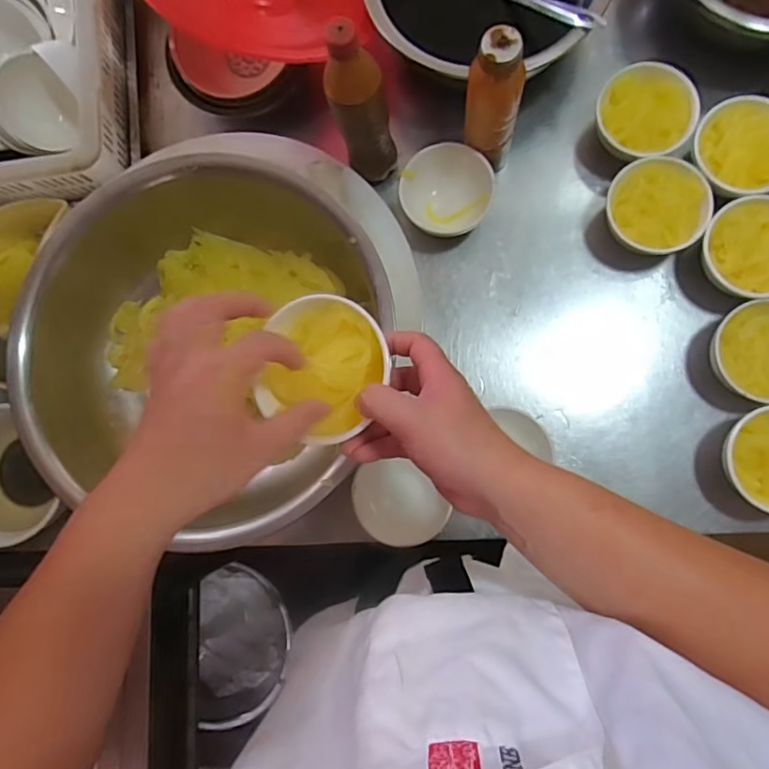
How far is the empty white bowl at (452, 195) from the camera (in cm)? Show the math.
Endpoints: (398, 189), (494, 189)
True span ≈ 11.5 cm
Span in the image = 494 − 398 = 96 px
Focal length ≈ 550 px
Depth = focal length × true span ÷ span in the image = 550 × 11.5 ÷ 96 = 65.9 cm
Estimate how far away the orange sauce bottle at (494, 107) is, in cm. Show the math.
Endpoints: (510, 25), (480, 153)
True span ≈ 14.6 cm
Span in the image = √((510 − 480)² + (153 − 25)²) = 131 px
Depth = focal length × true span ÷ span in the image = 550 × 14.6 ÷ 131 = 61.3 cm
